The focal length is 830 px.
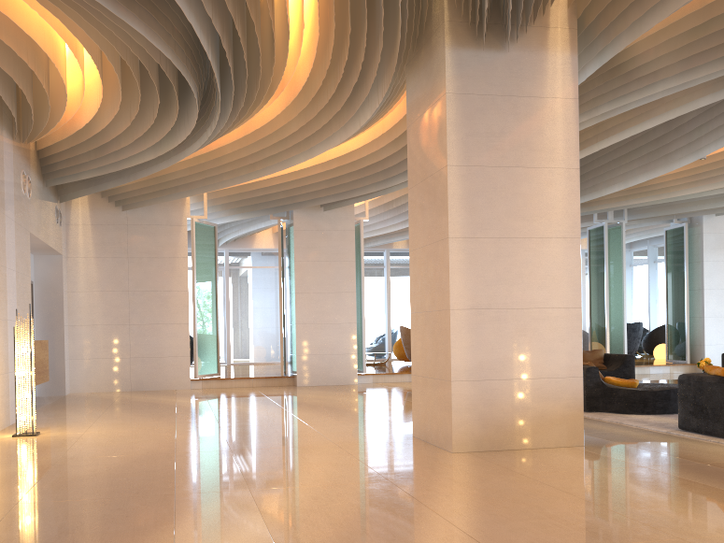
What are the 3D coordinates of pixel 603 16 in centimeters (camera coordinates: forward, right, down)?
(745, 210, -221)

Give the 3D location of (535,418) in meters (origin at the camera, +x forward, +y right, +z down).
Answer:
(7.30, 1.55, 1.31)

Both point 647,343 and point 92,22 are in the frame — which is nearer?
point 92,22

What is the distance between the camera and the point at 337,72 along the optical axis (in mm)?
9142

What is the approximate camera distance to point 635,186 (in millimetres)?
16254

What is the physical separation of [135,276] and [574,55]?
1084 centimetres

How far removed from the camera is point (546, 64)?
757cm

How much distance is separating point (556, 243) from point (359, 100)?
313 cm

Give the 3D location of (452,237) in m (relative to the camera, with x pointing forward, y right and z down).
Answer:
(7.26, 0.79, -0.29)

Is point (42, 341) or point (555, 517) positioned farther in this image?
point (42, 341)

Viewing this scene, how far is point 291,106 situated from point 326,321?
21.6 feet

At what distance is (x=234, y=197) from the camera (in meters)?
16.9

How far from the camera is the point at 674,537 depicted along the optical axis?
4098 millimetres

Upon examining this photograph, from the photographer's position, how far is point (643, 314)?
84.7 ft

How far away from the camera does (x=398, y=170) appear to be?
1341 centimetres

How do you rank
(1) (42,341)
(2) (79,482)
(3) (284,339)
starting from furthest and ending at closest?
1. (3) (284,339)
2. (1) (42,341)
3. (2) (79,482)

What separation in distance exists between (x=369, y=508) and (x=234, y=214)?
13.2 meters

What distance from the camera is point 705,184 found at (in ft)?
49.4

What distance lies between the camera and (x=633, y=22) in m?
7.25

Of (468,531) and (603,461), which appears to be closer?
(468,531)

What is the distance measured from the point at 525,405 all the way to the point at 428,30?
3.54 meters

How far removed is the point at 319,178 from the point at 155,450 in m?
8.07

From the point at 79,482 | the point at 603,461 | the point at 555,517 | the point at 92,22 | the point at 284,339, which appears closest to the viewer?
the point at 555,517
